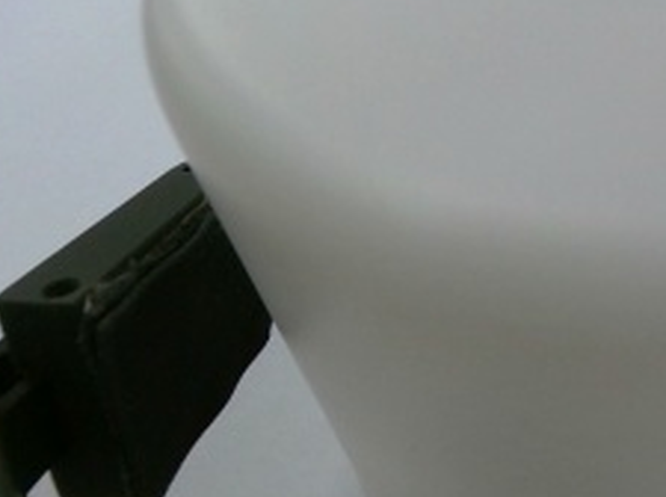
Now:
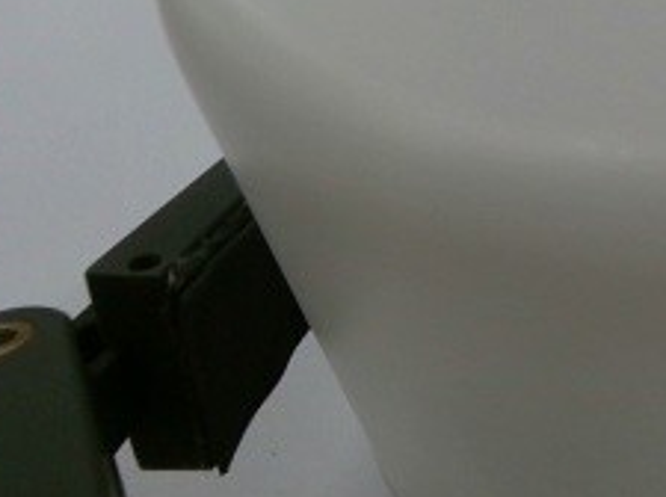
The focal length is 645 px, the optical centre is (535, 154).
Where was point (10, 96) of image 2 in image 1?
out of view
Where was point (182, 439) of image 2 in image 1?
on the gripper
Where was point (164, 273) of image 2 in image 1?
on the gripper
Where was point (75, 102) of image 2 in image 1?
out of view
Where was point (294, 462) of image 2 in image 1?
out of view
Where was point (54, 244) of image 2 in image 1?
out of view
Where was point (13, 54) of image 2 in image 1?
out of view
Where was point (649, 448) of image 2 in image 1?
out of view
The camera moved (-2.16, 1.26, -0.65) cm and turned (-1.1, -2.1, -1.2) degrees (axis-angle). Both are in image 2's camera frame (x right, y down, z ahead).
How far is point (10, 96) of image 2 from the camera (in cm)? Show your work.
In image 1: out of view, so can't triangulate
Depth: about 20.9 cm
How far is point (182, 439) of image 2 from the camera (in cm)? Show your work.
In image 1: it moves with the camera, so can't triangulate
Depth: about 7.1 cm
